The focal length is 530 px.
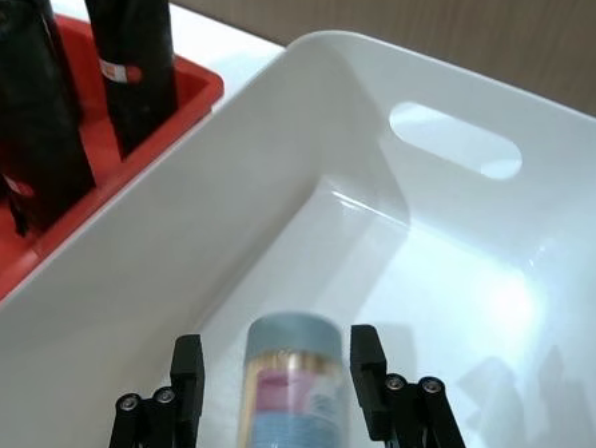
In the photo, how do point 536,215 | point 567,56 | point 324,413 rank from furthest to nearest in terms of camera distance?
point 567,56 > point 536,215 > point 324,413

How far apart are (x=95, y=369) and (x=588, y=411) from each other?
0.674 ft

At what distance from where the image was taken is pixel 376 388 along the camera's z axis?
149 mm

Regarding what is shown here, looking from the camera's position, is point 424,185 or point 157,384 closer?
point 157,384

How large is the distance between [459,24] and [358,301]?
22.6 centimetres

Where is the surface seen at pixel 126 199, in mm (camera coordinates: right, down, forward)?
(-74, -10, 221)

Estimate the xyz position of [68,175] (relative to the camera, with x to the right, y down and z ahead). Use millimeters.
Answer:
(-123, -26, 273)

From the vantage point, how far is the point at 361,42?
0.299 meters

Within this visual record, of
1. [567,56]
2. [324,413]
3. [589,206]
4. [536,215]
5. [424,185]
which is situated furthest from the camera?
[567,56]

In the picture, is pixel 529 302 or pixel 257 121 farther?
pixel 529 302

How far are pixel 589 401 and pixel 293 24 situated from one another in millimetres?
389

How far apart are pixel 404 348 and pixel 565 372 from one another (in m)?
0.089

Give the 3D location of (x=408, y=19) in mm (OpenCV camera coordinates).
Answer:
(87, -163, 416)

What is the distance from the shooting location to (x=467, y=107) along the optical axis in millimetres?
294

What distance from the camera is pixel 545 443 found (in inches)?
8.81

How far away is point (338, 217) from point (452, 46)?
16.9 centimetres

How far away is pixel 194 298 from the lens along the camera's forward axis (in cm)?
30.7

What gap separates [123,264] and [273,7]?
0.332 m

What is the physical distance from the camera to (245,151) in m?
0.293

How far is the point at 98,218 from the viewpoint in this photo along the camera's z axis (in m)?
0.211

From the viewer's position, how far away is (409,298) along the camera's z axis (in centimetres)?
32.8

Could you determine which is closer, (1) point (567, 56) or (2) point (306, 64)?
(2) point (306, 64)

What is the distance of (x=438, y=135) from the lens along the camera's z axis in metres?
0.316
